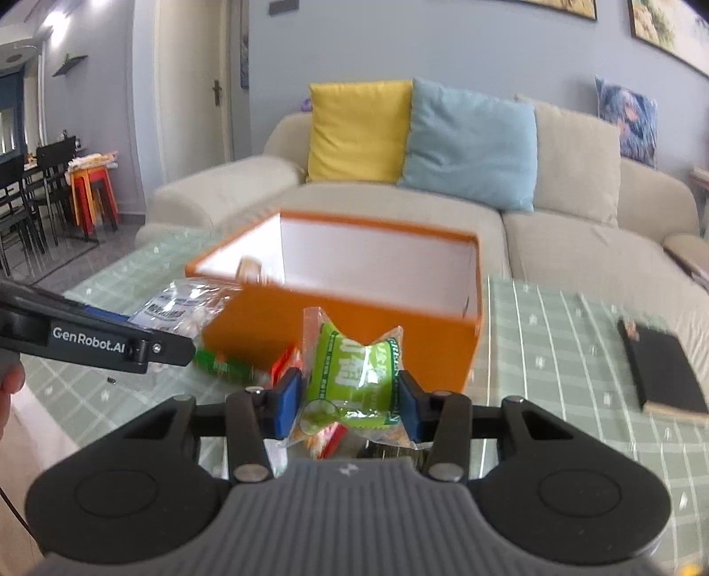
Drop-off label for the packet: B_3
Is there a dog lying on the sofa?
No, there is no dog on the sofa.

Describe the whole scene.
A black gripper holds a green packet in clear wrapping above a table with a checked cloth. An open orange box with a white interior stands on the table, with other small items near it. Behind the table is a beige sofa with several cushions, and some chairs and a red stool are visible in the background on the left.

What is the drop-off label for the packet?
B_3

Range to the green snack packet at 354,371? A rough figure will do. Answer in a sentence.
From the lens, the green snack packet at 354,371 is about 5 inches away.

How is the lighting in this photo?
Bright and fairly even

Is the point at 222,365 in excess of 30 inches from the lens?
no

